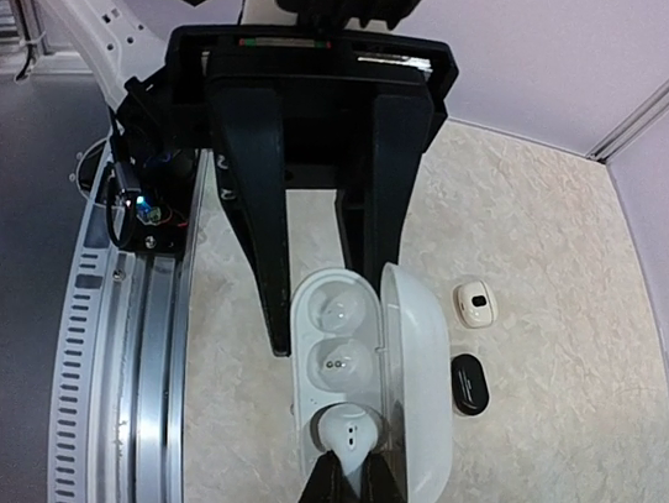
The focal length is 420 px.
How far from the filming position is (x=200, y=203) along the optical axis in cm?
43.8

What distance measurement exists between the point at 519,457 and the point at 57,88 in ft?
2.41

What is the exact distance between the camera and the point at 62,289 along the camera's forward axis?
35.8 cm

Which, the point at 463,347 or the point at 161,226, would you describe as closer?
the point at 161,226

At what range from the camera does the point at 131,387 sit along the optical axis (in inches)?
13.42

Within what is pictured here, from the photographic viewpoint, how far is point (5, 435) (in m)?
0.28

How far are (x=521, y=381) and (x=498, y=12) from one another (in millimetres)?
478

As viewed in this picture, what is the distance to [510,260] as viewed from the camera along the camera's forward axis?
52.0 cm

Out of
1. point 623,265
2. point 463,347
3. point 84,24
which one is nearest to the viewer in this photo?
point 84,24

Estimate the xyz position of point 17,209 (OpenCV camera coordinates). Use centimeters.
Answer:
(-35.1, -4.7, 37.4)

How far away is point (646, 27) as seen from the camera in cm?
45.8

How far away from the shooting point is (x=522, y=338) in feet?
1.55

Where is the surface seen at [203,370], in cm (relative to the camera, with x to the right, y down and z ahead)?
(-12.2, 10.9, 36.7)

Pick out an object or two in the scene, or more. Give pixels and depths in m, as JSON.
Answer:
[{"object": "white earbud", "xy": [351, 431], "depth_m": 0.091}]

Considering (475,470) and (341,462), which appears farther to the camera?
(475,470)

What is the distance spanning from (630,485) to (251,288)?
22.45 inches

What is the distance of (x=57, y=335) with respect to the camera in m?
0.34

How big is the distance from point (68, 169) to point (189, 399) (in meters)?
0.29
